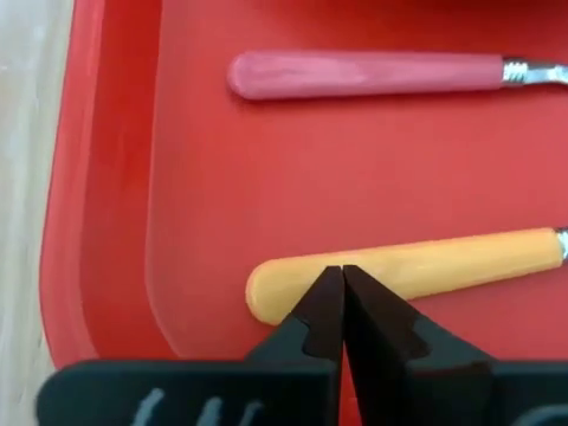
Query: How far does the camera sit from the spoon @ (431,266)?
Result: Somewhere near 10.6 cm.
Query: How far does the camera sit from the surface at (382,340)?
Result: Somewhere near 6.6 cm.
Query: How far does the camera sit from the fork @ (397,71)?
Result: Somewhere near 12.6 cm.
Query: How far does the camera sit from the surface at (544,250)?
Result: Somewhere near 10.8 cm.
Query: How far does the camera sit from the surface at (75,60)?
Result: Somewhere near 11.4 cm.
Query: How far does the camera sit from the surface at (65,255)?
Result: Somewhere near 9.7 cm.
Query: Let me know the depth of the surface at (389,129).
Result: Around 12.6 cm.
